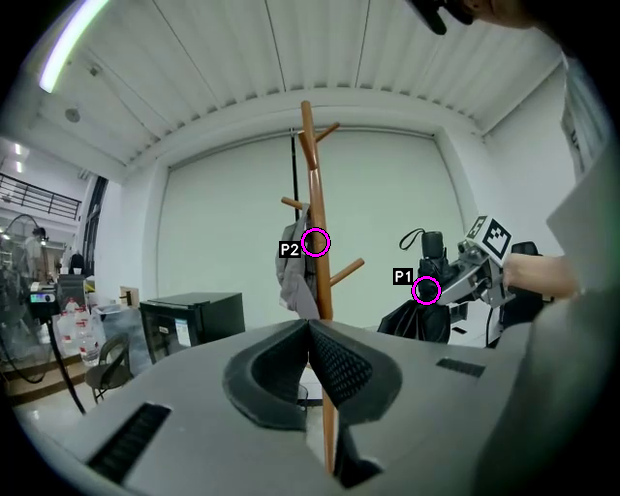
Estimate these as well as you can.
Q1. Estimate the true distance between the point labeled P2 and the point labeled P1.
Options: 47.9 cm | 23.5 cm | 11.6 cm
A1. 23.5 cm

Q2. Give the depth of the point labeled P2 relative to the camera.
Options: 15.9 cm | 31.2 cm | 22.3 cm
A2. 31.2 cm

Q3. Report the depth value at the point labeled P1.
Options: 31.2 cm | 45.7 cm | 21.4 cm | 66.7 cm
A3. 21.4 cm

